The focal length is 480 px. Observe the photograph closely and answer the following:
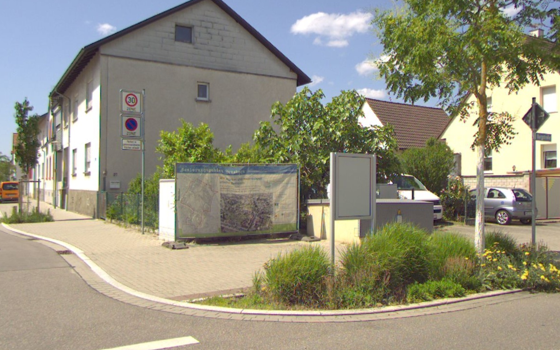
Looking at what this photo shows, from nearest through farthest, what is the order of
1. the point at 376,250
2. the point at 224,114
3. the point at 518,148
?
1. the point at 376,250
2. the point at 224,114
3. the point at 518,148

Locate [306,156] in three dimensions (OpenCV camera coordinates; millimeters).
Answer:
(771, -547, 14479)

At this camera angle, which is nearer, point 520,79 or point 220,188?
point 520,79

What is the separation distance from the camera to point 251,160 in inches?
588

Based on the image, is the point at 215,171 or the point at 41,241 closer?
the point at 215,171

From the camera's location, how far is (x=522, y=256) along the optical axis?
8.59 meters

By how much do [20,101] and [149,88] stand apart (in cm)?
547

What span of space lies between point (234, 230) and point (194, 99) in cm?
1205

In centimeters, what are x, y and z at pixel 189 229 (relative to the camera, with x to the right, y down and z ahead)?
(-223, 127, 1153)

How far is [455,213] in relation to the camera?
19.1 metres

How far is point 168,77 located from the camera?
72.6 ft

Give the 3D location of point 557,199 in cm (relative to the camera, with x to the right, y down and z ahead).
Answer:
(1231, 104, 2189)

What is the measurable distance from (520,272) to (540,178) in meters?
15.7

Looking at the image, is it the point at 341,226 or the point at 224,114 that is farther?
the point at 224,114

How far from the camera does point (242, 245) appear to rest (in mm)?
11151

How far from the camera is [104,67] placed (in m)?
20.7

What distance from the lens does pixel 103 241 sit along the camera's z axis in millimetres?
12099

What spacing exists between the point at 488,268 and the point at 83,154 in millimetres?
20346

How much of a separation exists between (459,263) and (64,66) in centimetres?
2181

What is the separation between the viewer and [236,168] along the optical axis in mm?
12072

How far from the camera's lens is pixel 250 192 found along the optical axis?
1236cm

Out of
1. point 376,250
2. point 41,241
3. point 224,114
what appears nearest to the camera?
point 376,250

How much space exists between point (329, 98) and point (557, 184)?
1274 cm
